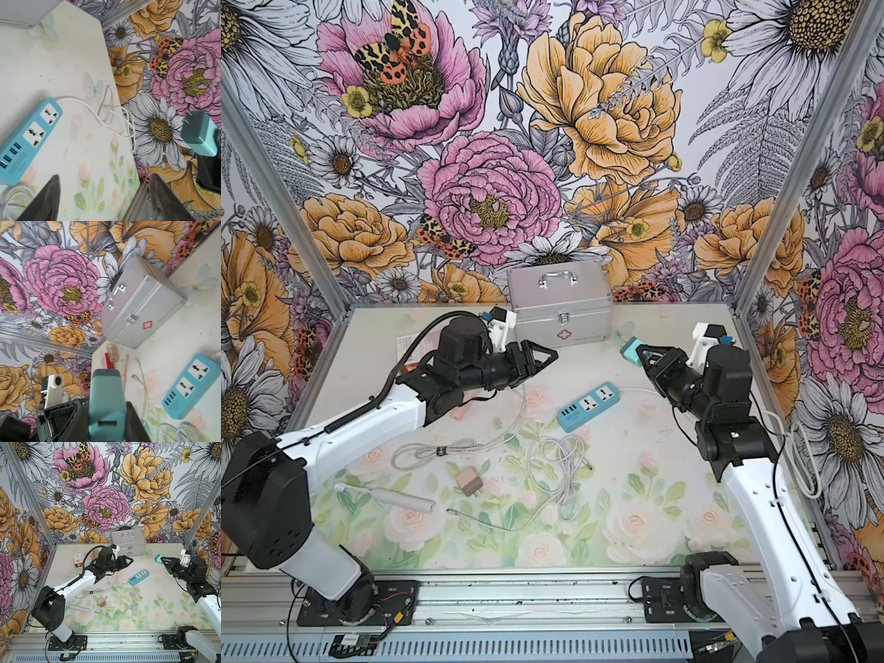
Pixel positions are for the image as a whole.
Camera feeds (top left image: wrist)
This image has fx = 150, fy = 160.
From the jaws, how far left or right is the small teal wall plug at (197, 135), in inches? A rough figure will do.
4 in to the right
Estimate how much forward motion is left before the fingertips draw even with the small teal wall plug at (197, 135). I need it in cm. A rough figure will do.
8 cm
